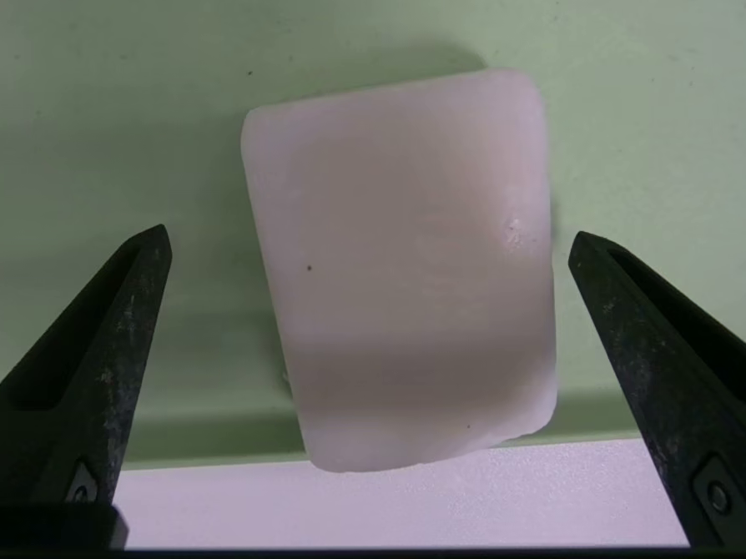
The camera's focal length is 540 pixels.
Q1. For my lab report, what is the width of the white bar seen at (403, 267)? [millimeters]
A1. About 58mm.

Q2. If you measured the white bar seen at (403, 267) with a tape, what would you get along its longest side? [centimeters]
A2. Maybe 8.2cm.

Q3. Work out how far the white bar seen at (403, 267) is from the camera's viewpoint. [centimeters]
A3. Its depth is about 10.8cm.

